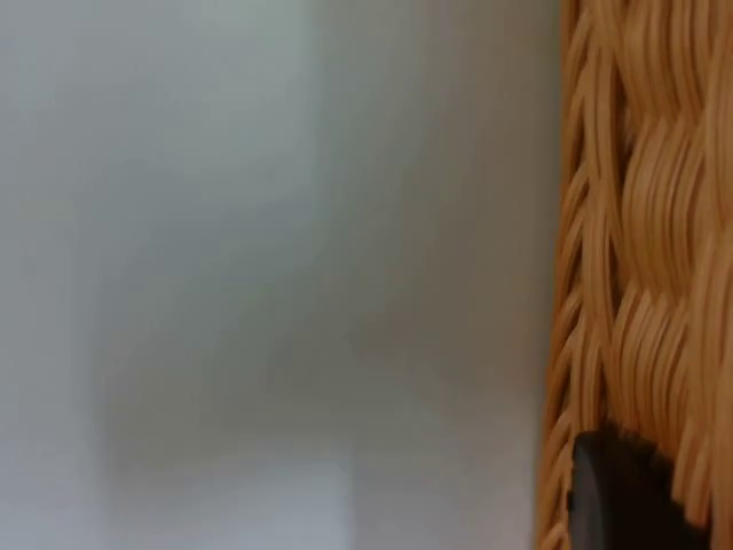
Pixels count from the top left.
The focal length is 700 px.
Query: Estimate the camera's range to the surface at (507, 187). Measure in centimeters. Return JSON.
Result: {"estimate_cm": 14.4}
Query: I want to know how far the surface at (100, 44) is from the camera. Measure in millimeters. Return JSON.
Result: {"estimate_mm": 108}
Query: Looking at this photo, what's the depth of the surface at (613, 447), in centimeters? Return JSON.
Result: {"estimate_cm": 12.2}
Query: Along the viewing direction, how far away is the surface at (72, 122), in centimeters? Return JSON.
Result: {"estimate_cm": 10.8}
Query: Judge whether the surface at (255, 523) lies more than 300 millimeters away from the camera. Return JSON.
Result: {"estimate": false}
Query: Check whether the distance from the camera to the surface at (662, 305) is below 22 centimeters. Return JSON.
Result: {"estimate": true}
